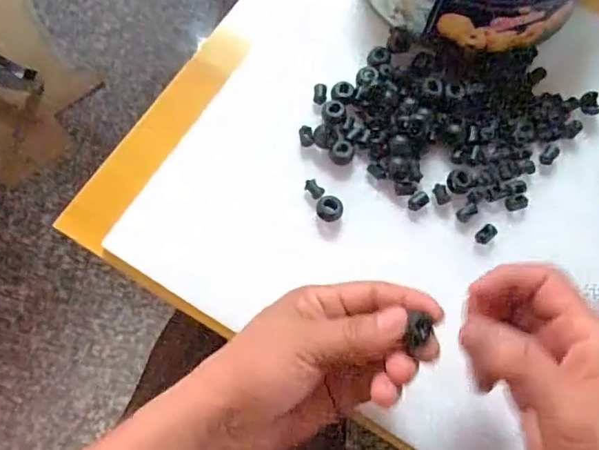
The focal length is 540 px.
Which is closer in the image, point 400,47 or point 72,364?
point 400,47

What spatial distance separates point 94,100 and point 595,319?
3.204ft

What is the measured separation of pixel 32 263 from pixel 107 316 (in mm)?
166

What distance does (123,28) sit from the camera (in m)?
1.066

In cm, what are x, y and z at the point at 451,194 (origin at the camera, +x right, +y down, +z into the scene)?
(10.7, -2.1, 38.2)

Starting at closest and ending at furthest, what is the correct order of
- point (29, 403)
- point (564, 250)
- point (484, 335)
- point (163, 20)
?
point (484, 335), point (564, 250), point (29, 403), point (163, 20)

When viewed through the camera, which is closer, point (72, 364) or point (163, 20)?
point (72, 364)

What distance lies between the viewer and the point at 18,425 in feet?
2.545

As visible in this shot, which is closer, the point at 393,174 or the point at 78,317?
the point at 393,174

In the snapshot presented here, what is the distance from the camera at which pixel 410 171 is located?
0.383 m

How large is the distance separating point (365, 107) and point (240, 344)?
204 millimetres

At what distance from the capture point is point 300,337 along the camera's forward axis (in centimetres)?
26.7

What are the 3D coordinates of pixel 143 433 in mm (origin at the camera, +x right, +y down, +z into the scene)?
(-76, 101, 263)

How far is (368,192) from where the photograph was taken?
382 mm

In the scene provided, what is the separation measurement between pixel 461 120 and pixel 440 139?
2.2 centimetres

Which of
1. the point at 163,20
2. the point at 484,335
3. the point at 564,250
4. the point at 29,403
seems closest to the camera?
the point at 484,335

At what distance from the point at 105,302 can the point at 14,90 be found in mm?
468

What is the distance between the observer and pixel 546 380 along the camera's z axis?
235 mm

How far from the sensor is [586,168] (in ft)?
1.310

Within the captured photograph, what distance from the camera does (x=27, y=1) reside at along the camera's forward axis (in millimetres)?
1114

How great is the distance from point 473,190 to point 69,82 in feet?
2.949

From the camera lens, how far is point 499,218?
1.253ft

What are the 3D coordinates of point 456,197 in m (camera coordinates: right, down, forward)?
(0.110, -0.019, 0.382)
